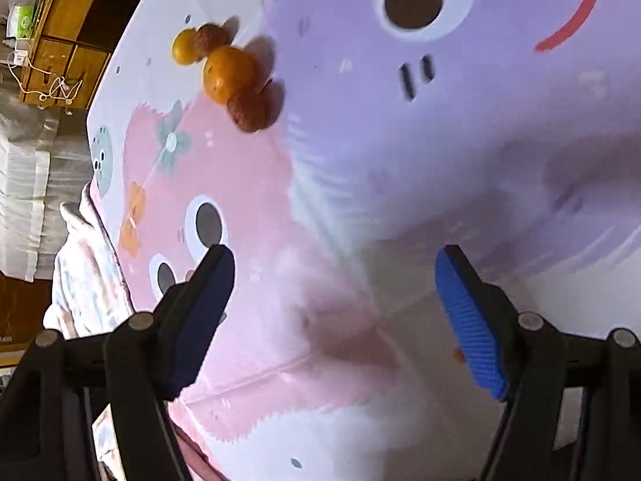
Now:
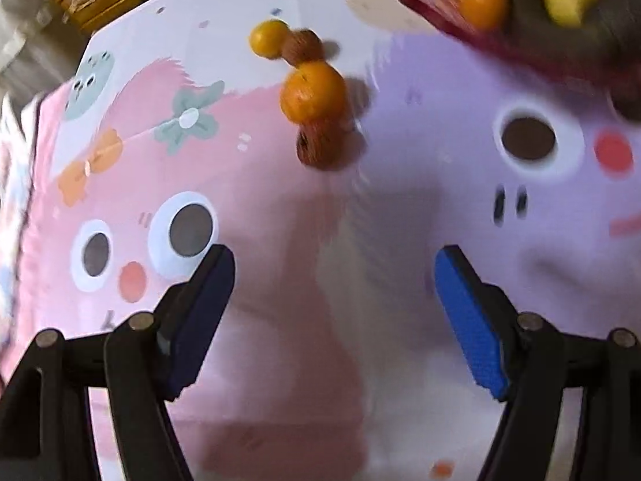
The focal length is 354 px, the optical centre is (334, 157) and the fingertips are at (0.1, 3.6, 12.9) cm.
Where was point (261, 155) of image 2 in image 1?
[223, 142]
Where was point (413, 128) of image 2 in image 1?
[313, 54]
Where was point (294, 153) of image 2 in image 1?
[237, 129]
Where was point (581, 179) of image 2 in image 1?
[481, 12]
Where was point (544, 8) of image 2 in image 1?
out of view
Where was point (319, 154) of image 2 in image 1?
[247, 122]
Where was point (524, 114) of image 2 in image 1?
out of view
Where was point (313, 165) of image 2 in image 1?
[255, 130]
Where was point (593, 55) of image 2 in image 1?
out of view
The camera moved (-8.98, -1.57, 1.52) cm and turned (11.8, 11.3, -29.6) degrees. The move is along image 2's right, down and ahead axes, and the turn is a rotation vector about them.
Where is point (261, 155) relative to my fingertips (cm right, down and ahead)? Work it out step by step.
Match in image 1: (223, 142)
Lens distortion: small
Corrected for the turn = (223, 142) rotated by (-11.8, -11.3, 29.6) degrees = (149, 138)
Disparity in x = 149 - 261 = -112 px
Pixels from centre = 149 - 334 = -185 px
Depth = (focal length * move right - pixels from centre * move ahead) / disparity = (354 * (-8.98) - (-185) * 1.52) / (-112) = (-3178.92 - (-281.2)) / (-112) = -2897.72 / (-112) = 25.9 cm
Right of the camera ≈ -5.5 cm
Down from the camera ≈ -0.1 cm
From the fingertips = (right, down, depth) - fingertips = (-5.5, -0.1, 25.9) - (0.1, 3.6, 12.9) = (-5.6, -3.7, 13.0) cm
Between the fingers? no
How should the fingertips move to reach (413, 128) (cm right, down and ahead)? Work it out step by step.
Match in image 1: (313, 54)
Lens distortion: small
Corrected for the turn = (313, 54) rotated by (-11.8, -11.3, 29.6) degrees = (281, 111)
Disparity in x = 281 - 413 = -132 px
Pixels from centre = 281 - 334 = -53 px
Depth = (focal length * move right - pixels from centre * move ahead) / disparity = (354 * (-8.98) - (-53) * 1.52) / (-132) = (-3178.92 - (-80.56)) / (-132) = -3098.36 / (-132) = 23.5 cm
Right of the camera = (x - centre x) * depth / focal length = (413 - 334) * 23.5 / 354 = 5.2 cm
Down from the camera = (y - centre y) * depth / focal length = (128 - 157) * 23.5 / 354 = -1.9 cm
From the fingertips = (right, down, depth) - fingertips = (5.2, -1.9, 23.5) - (0.1, 3.6, 12.9) = (5.1, -5.5, 10.6) cm
Between the fingers? no
